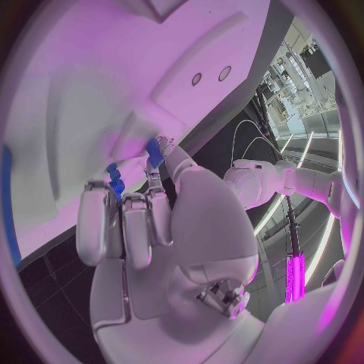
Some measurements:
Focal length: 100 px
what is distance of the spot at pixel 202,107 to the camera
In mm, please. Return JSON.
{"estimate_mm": 150}
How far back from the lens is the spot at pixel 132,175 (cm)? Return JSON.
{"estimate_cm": 19.3}
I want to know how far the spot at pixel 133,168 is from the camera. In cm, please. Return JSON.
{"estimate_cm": 17.2}
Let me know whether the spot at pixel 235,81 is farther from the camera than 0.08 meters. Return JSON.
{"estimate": true}
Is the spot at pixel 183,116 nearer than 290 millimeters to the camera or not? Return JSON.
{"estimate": true}
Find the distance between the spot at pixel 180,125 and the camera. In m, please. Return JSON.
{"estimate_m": 0.162}
